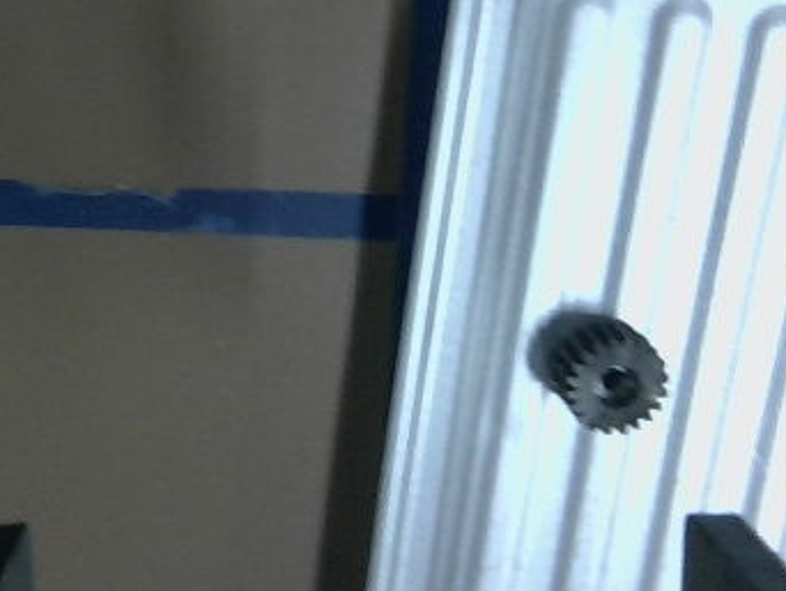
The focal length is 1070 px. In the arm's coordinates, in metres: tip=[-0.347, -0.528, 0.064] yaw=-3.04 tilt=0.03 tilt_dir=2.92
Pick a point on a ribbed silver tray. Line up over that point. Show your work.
Ribbed silver tray: pixel (718, 118)
Going straight down, the gripper lands at: (319, 392)
Offset right in the image ≈ 0.082 m
Offset up in the image ≈ 0.057 m
Image right, in the arm's axes = (cos(yaw), sin(yaw)) = (cos(-3.04), sin(-3.04)) = (-0.995, -0.101)
Image up, in the arm's axes = (-sin(yaw), cos(yaw)) = (0.101, -0.995)
Move = offset right · image right + offset up · image up = 0.082 · (-0.995, -0.101) + 0.057 · (0.101, -0.995) = (-0.076, -0.065) m
New position = tip + move = (-0.347, -0.528) + (-0.076, -0.065) = (-0.423, -0.593) m
Length of the move = √((-0.076)² + (-0.065)²) = 0.100 m
Lined up before the move (within 0.02 m)? 0.100 ≥ 0.02, so no
